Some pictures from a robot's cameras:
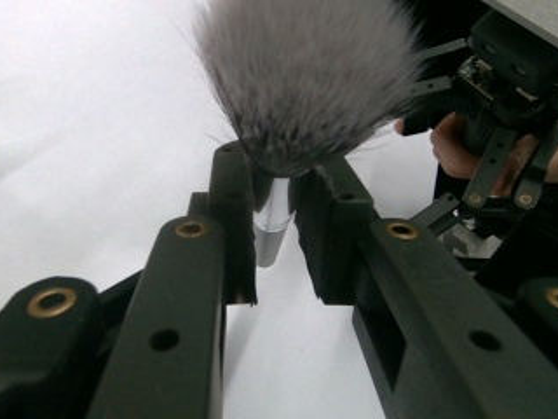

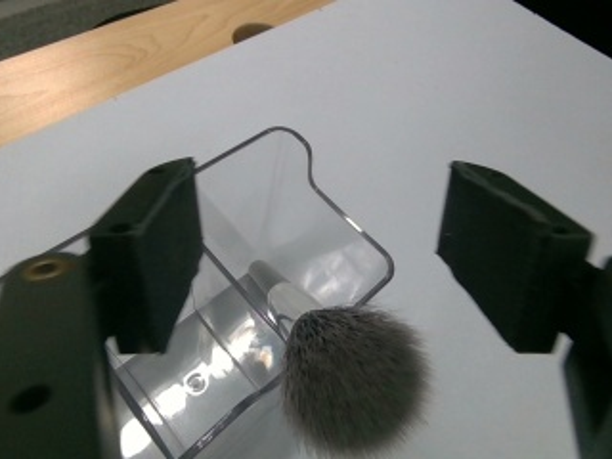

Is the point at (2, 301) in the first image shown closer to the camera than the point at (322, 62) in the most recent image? Yes.
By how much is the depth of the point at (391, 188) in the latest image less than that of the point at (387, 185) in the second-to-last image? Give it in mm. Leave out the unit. 120
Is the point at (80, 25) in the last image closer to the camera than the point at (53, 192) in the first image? No.
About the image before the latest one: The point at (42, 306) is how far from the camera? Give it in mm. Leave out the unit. 60
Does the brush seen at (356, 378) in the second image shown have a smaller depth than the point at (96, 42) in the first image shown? Yes.
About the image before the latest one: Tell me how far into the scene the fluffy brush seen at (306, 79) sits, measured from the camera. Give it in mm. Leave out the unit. 76
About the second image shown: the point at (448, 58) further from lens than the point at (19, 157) Yes.
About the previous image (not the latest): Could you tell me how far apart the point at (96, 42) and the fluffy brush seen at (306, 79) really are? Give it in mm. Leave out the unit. 303
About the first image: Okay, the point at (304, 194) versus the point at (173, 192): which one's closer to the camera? point at (304, 194)
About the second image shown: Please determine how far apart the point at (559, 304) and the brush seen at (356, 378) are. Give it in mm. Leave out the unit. 44
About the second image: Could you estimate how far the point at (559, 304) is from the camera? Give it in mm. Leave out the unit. 83
